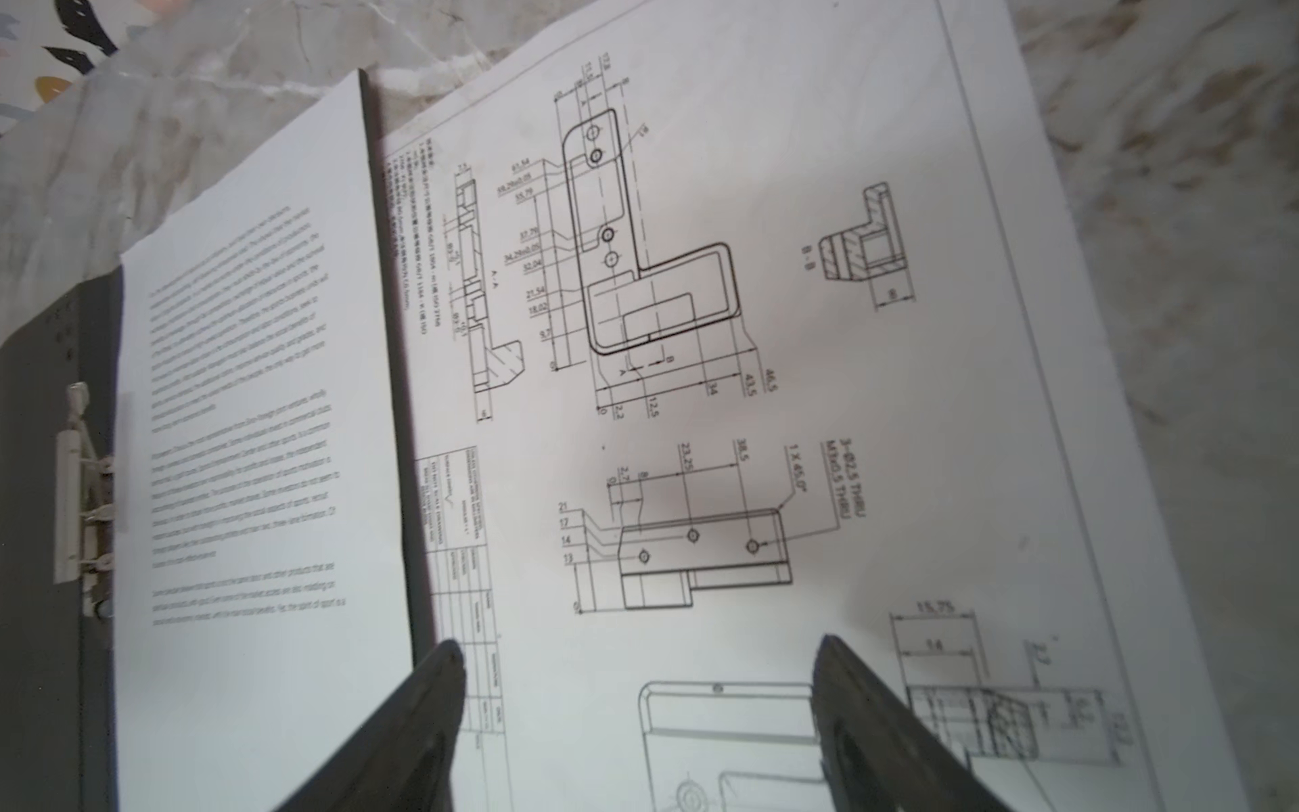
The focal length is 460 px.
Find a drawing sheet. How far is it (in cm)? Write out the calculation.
Location: (773, 424)
Opposite edges: (420, 459), (1118, 383)
Span in pixels = sqrt((1118 - 420)^2 + (459 - 383)^2) = 702 px
Real span: about 18.5 cm
Distance from the camera = focal length * real span / span in pixels = 460 * 18.5 / 702 = 12.1 cm
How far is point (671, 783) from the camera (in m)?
0.117
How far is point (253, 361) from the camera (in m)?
0.204
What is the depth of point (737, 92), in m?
0.122
